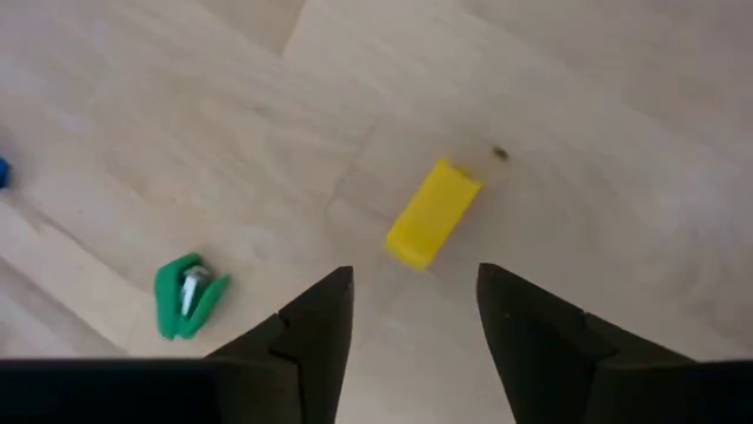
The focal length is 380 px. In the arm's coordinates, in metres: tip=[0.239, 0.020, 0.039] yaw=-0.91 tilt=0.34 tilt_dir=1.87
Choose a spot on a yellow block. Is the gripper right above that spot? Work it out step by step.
Yellow block: at (432, 214)
Going straight down, the gripper lands at: (430, 253)
Offset right in the picture: about 0.000 m
Offset up in the picture: about 0.013 m
Picture right, in the arm's axes = (cos(yaw), sin(yaw)) = (cos(-0.91), sin(-0.91)) = (0.614, -0.790)
Picture up, in the arm's axes = (-sin(yaw), cos(yaw)) = (0.790, 0.614)
Move = offset right * picture right + offset up * picture up = 0.000 * (0.614, -0.790) + 0.013 * (0.790, 0.614) = (0.010, 0.008) m
Target = tip + move = (0.239, 0.020) + (0.010, 0.008) = (0.249, 0.028) m
Distance to move = sqrt(0.010^2 + 0.008^2) = 0.013 m
Lined up (within 0.02 m)? 0.013 < 0.02, so yes
